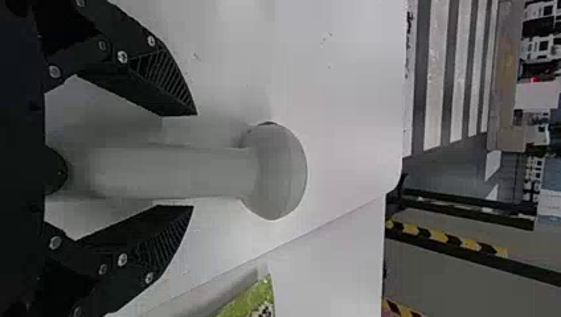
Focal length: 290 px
> Which one is deeper in the image, the surface at 480,75 or the scanner at pixel 199,172?
The surface at 480,75
> Which one is deeper in the image, the surface at 250,242 or the surface at 196,186?
The surface at 250,242
> Which one is deeper in the image, the surface at 540,95 or the surface at 320,251?
The surface at 540,95
> Which one is deeper in the image, the surface at 355,32 or the surface at 398,37?
The surface at 398,37
